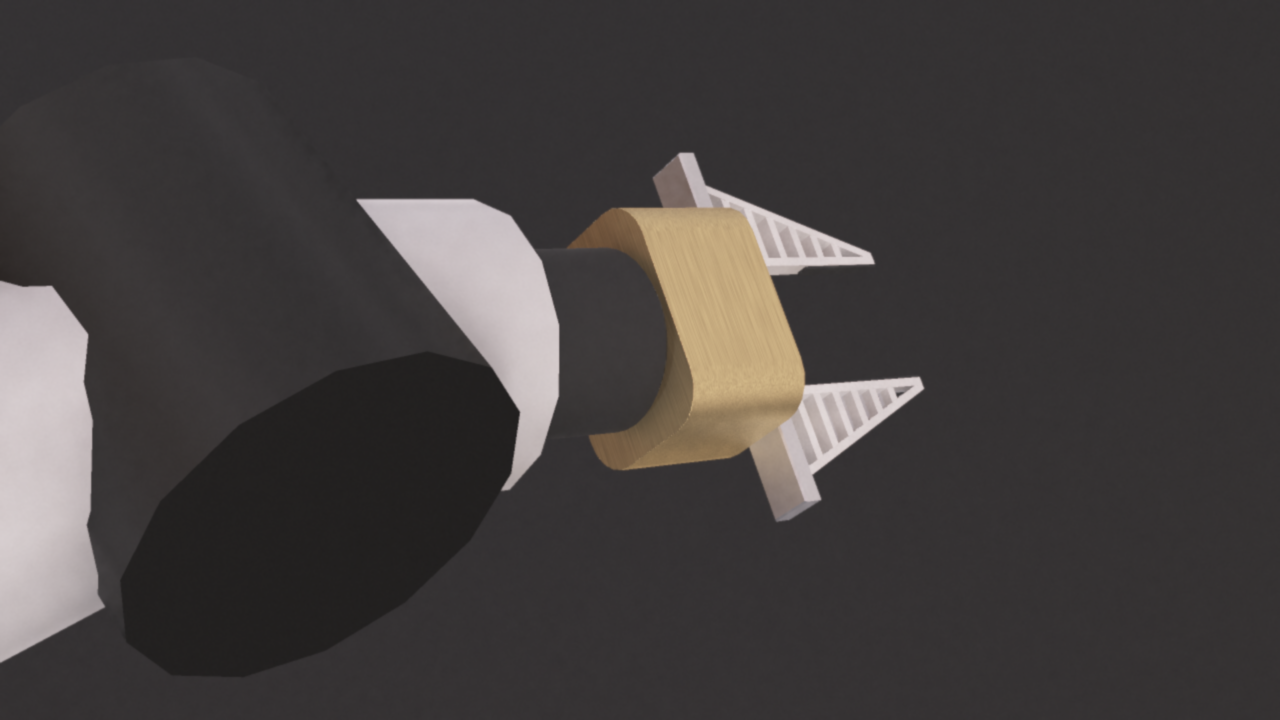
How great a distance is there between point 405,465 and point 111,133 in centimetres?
9.7

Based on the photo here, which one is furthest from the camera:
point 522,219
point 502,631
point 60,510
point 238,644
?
point 522,219

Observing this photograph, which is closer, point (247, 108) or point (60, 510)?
point (60, 510)

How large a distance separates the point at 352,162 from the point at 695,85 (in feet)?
1.099

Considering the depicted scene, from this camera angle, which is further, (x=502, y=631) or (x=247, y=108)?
(x=502, y=631)

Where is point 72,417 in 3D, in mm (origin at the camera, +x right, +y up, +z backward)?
(-115, -12, -383)

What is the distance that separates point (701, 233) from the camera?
1.666 ft

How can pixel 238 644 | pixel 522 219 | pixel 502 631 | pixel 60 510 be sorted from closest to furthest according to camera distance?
pixel 60 510
pixel 238 644
pixel 502 631
pixel 522 219

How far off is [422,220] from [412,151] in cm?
135.0

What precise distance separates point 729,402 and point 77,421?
17.5 centimetres

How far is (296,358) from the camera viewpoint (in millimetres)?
375

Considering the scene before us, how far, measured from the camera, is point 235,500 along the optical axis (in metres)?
0.383

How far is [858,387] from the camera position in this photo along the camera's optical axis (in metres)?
0.547

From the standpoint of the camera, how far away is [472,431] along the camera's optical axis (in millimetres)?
417

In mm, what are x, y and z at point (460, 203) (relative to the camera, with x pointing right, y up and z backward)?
(-44, 39, -468)

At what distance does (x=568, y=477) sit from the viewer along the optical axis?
61.22 inches

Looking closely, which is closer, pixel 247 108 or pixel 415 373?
pixel 415 373

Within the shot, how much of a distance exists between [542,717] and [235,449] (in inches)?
42.81

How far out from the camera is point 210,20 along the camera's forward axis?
1.889 m

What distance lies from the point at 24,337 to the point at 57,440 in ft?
0.079

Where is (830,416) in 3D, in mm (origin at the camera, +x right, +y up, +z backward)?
(55, -16, -541)

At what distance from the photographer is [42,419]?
0.381 m

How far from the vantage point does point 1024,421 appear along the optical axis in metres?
1.572
